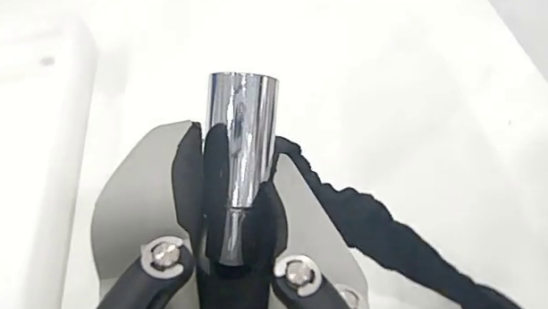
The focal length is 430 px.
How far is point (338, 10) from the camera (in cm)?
43.4
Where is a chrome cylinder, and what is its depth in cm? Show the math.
Location: (244, 101)
Endpoints: (232, 265), (243, 73)
Size in pixels = √((243 − 232)² + (265 − 73)²) = 192 px
Physical size ≈ 5.2 cm
Depth = focal length × physical size ÷ size in pixels = 430 × 5.2 ÷ 192 = 11.6 cm
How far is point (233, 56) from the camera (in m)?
0.42
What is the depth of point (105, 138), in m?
0.38
